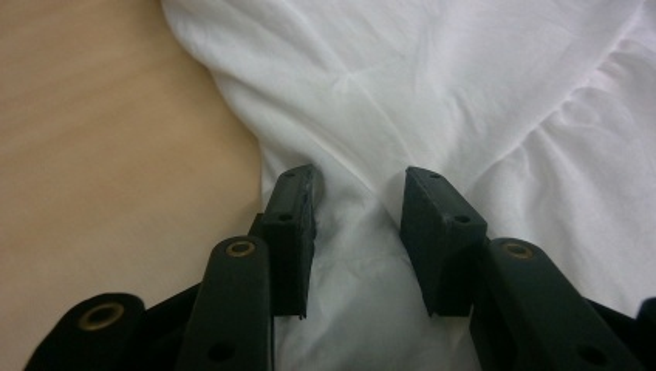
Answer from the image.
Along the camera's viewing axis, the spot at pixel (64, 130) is 12.6 centimeters out.
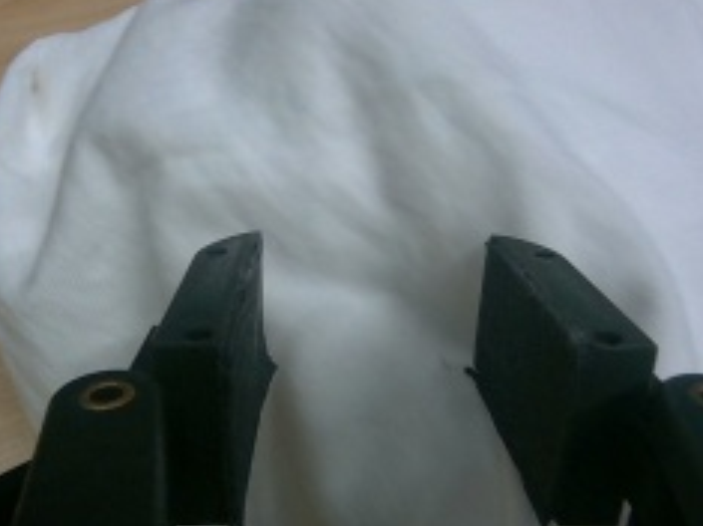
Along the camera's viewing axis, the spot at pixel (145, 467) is 6.0 centimeters out.
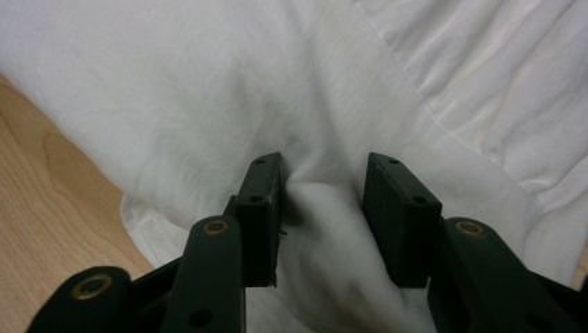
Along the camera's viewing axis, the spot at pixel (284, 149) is 12.2 centimeters out.
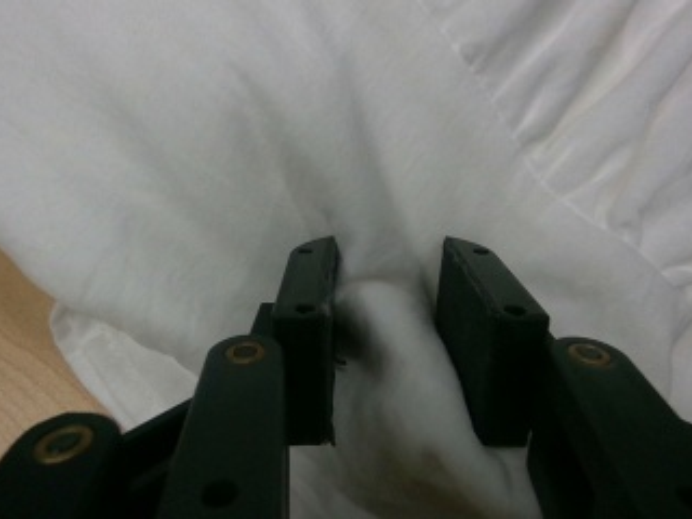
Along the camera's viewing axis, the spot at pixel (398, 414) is 8.7 centimeters out.
